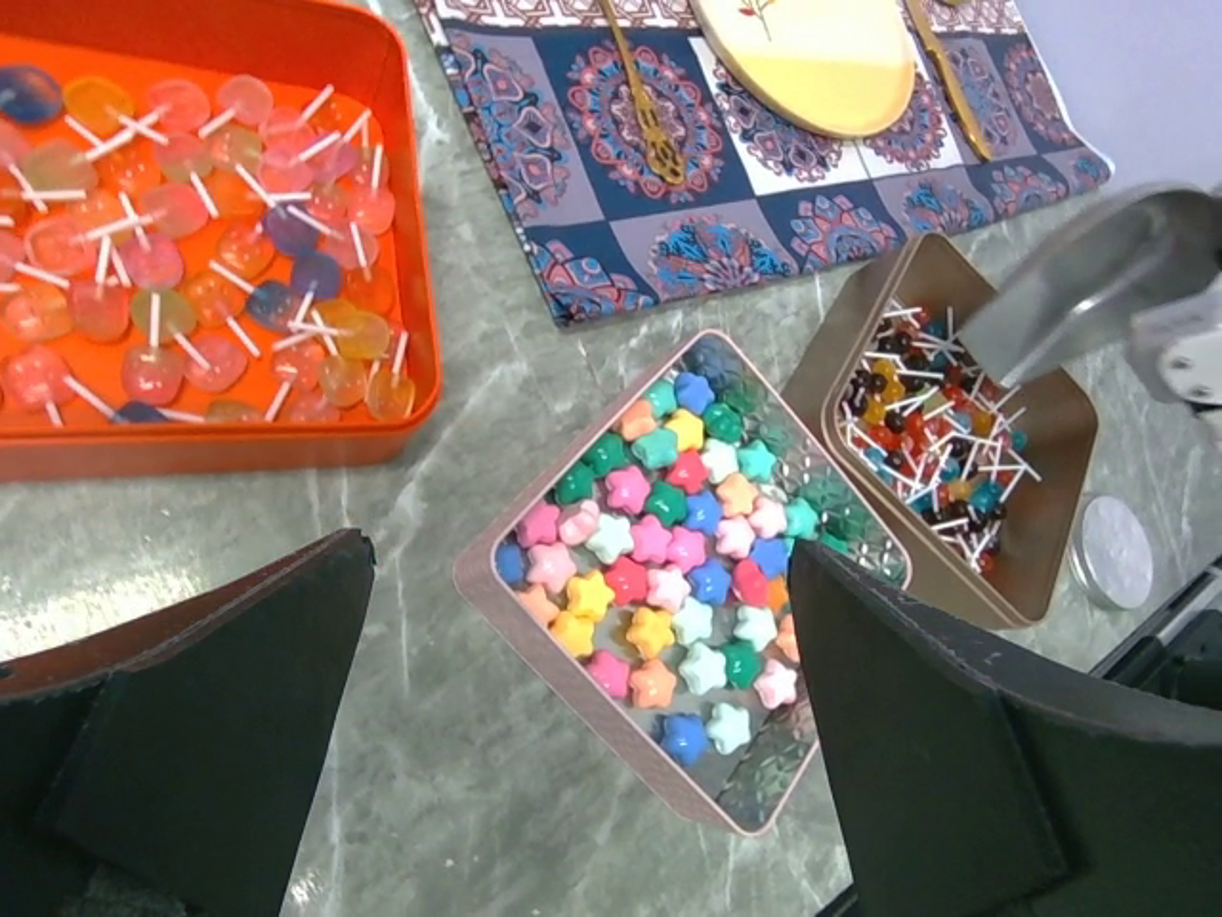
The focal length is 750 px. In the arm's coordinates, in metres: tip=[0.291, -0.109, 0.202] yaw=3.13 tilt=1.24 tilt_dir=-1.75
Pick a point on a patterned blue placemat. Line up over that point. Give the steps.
Patterned blue placemat: pixel (778, 201)
Spot straight below the gripper: (392, 632)
Gap right in the image: about 0.213 m
Gap up in the image: about 0.284 m
Image right, in the arm's axes = (cos(yaw), sin(yaw)) = (cos(3.13), sin(3.13)) = (-1.000, 0.012)
Image up, in the arm's axes = (-sin(yaw), cos(yaw)) = (-0.012, -1.000)
Move = gap right * image right + gap up * image up = 0.213 * (-1.000, 0.012) + 0.284 * (-0.012, -1.000) = (-0.216, -0.281) m
Target = tip + move = (0.291, -0.109) + (-0.216, -0.281) = (0.075, -0.390) m
Length of the move = sqrt((-0.216)^2 + (-0.281)^2) = 0.354 m
Lined up already (within 0.02 m)? 0.354 >= 0.02, so no
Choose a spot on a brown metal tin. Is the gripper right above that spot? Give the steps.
Brown metal tin: pixel (927, 276)
Spot straight below the gripper: (392, 632)
Gap right in the image: about 0.311 m
Gap up in the image: about 0.245 m
Image right, in the arm's axes = (cos(yaw), sin(yaw)) = (cos(3.13), sin(3.13)) = (-1.000, 0.012)
Image up, in the arm's axes = (-sin(yaw), cos(yaw)) = (-0.012, -1.000)
Move = gap right * image right + gap up * image up = 0.311 * (-1.000, 0.012) + 0.245 * (-0.012, -1.000) = (-0.314, -0.241) m
Target = tip + move = (0.291, -0.109) + (-0.314, -0.241) = (-0.023, -0.350) m
Length of the move = sqrt((-0.314)^2 + (-0.241)^2) = 0.396 m
Lined up (within 0.02 m)? 0.396 >= 0.02, so no
